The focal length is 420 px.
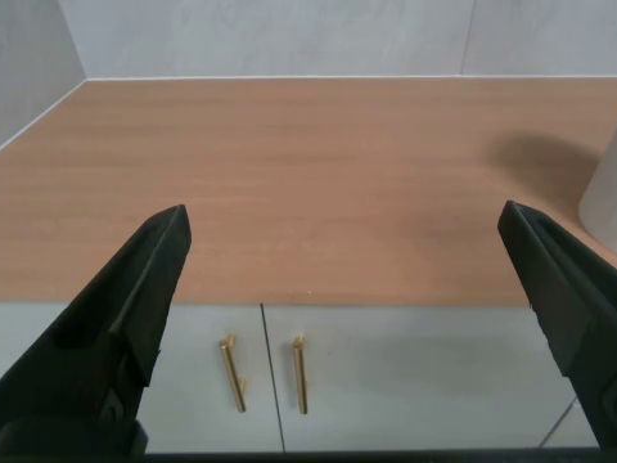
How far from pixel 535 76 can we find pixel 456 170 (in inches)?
18.13

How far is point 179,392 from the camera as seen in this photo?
1.817 ft

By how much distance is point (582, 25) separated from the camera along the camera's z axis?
799 millimetres

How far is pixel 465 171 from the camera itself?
573 millimetres

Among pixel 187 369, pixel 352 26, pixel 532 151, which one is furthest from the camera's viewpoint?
pixel 352 26

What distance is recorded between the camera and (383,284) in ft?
1.334

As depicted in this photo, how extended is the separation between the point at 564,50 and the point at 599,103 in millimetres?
146

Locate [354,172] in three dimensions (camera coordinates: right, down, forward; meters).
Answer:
(0.062, -0.080, 0.573)

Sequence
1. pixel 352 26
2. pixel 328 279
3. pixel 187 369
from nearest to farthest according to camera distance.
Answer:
pixel 328 279
pixel 187 369
pixel 352 26

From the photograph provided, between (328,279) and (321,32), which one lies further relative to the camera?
(321,32)

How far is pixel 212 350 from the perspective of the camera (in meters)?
0.476

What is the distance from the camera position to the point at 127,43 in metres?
0.843

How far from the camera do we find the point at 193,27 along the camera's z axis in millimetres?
822

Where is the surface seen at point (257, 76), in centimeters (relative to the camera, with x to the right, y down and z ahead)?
(-10.8, -32.7, 88.6)

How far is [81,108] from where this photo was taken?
30.38 inches

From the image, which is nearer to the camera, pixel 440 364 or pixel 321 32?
pixel 440 364

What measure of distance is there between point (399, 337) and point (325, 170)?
24.9cm

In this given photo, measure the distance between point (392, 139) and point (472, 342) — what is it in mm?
335

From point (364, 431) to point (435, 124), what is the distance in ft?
1.678

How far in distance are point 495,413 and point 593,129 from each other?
48.5 cm

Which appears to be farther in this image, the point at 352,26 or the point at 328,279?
the point at 352,26

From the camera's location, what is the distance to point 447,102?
776mm

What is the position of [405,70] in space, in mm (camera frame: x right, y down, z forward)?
(202, -336, 867)
